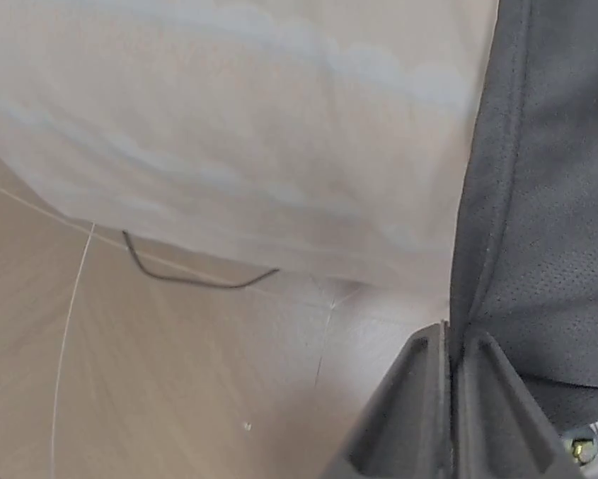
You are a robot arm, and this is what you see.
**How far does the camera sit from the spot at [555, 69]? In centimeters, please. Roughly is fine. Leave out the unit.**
12

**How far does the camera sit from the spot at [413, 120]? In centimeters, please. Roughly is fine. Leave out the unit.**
13

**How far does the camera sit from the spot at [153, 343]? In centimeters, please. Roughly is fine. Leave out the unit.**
58

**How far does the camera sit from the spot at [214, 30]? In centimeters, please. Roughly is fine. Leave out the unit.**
14

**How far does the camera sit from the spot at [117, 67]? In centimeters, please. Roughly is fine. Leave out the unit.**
16

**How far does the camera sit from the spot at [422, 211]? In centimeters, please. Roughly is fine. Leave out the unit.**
15

